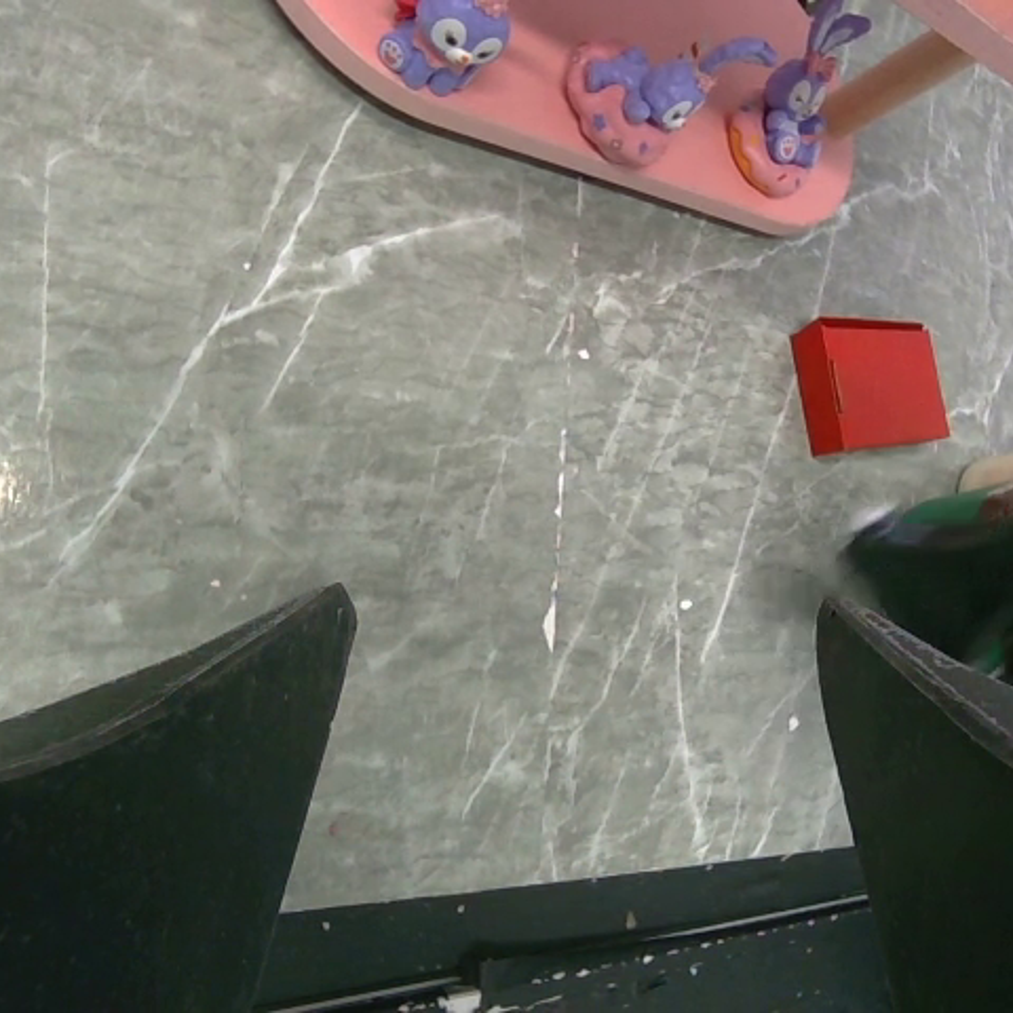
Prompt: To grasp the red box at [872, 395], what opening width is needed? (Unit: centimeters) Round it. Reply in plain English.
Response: Just about 8 cm.

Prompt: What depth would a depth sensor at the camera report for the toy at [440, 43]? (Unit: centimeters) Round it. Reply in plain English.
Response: Approximately 32 cm.

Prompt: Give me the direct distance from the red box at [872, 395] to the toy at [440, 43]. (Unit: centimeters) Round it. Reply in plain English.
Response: Close to 34 cm.

